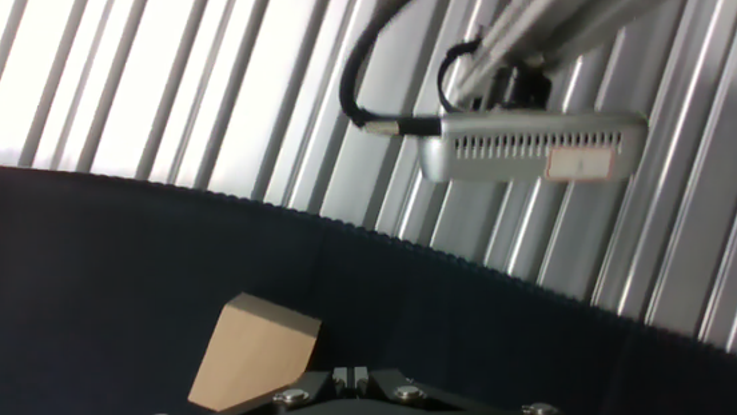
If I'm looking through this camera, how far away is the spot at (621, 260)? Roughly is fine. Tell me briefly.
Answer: About 41 centimeters from the camera.
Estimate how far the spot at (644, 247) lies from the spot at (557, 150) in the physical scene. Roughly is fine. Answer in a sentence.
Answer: The distance is about 22 centimeters.
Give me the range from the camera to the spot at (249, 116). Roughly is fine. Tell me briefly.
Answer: Estimated at 41 centimeters.
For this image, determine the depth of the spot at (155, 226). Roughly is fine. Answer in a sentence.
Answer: That's 41 centimeters.
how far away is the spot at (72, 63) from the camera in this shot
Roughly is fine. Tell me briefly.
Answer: About 41 centimeters from the camera.
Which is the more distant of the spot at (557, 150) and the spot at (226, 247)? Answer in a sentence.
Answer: I think the spot at (226, 247).
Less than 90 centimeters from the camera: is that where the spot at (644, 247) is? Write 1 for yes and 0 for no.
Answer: 1
